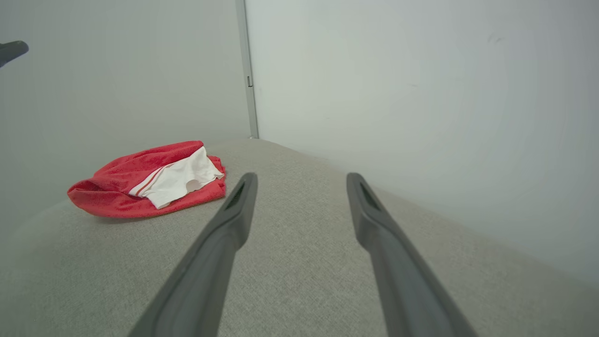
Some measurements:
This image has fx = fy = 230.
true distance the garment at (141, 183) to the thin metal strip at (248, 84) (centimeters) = 55.1
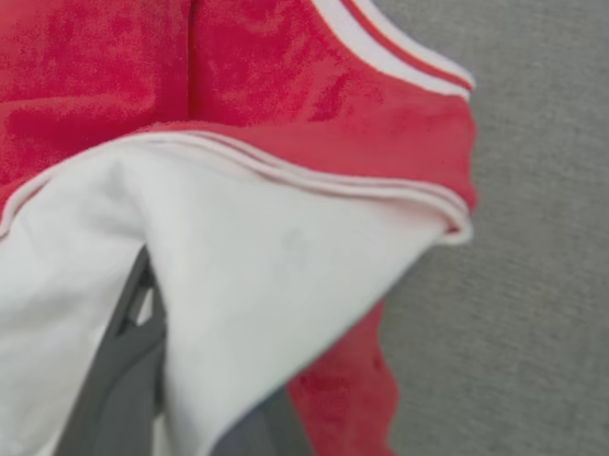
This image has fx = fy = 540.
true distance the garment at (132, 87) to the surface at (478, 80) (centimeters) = 12.4
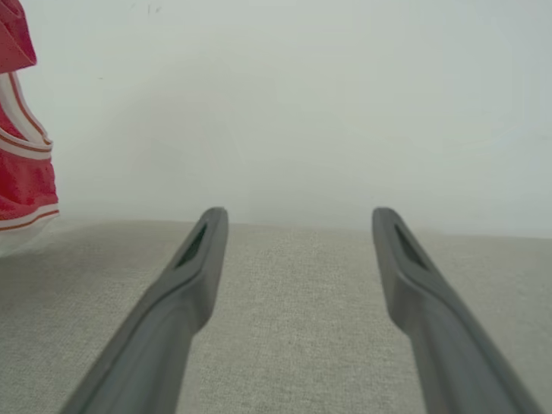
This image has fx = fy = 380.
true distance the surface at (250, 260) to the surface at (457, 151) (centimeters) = 34.4
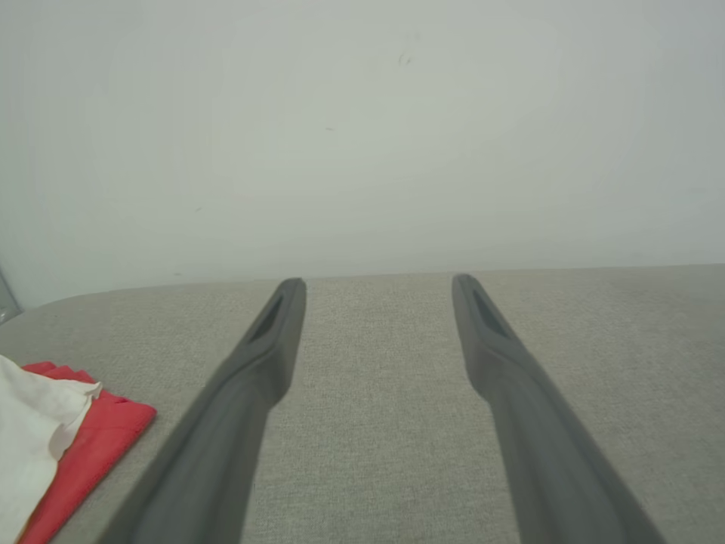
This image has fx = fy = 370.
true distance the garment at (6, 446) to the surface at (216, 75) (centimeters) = 45.7
